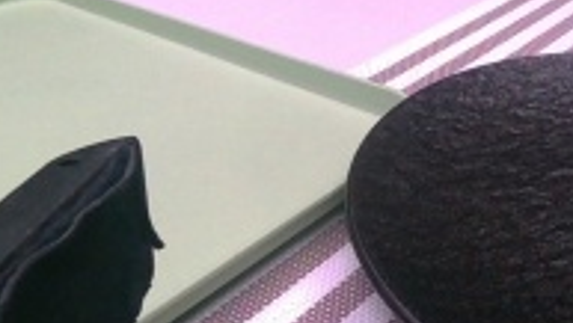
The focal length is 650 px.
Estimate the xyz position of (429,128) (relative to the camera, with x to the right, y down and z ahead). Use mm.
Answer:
(56, -13, 247)

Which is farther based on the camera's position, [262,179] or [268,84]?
[268,84]

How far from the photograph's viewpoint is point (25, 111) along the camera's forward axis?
0.335 metres

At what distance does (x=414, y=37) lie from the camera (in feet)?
1.232

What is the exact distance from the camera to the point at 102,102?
334mm

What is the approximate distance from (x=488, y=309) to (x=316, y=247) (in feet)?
0.235

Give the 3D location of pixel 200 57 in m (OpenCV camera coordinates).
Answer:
(-0.047, -0.059, 0.371)

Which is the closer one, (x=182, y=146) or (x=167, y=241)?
(x=167, y=241)

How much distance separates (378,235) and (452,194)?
0.133 feet

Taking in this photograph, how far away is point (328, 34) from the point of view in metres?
0.392

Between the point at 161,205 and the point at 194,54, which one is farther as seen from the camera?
the point at 194,54

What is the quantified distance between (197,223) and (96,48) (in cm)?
20.1

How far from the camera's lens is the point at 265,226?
233 mm

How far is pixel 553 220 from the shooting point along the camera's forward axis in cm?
20.6

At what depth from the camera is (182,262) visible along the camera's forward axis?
0.222 m

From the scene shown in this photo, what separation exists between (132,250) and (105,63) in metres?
0.307

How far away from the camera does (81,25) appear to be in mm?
438

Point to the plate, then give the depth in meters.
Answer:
(571,214), 0.207 meters
